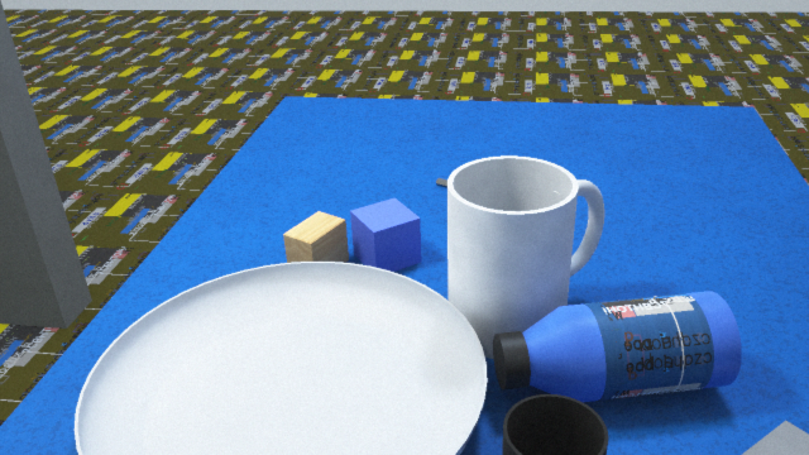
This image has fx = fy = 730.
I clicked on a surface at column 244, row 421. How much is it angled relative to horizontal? 0°.
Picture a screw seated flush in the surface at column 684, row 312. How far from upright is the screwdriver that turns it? 14°.
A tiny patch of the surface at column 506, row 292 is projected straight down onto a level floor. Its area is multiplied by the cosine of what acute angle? 90°.
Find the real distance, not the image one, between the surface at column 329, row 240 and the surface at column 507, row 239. 0.157 metres.
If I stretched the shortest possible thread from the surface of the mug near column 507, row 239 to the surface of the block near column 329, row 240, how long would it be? 0.094 metres.
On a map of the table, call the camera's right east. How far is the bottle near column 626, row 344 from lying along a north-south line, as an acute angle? 84°.
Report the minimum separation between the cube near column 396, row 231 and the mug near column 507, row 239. 0.054 metres.
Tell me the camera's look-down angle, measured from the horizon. 30°.
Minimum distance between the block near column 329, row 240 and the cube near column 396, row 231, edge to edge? 0.007 metres.
